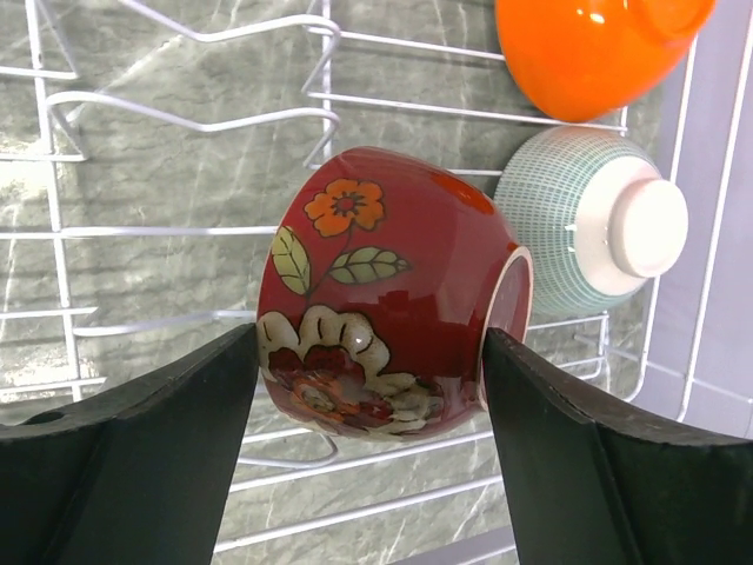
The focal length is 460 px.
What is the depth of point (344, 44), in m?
0.228
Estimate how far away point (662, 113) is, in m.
0.320
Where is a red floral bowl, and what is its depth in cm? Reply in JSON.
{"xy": [377, 296], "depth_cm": 12.8}
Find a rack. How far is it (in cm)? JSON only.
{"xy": [178, 118], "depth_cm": 20.8}
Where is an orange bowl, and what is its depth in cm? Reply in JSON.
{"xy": [594, 48], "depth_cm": 21.4}
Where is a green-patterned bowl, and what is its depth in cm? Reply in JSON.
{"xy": [577, 230], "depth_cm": 22.6}
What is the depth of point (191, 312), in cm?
22.7
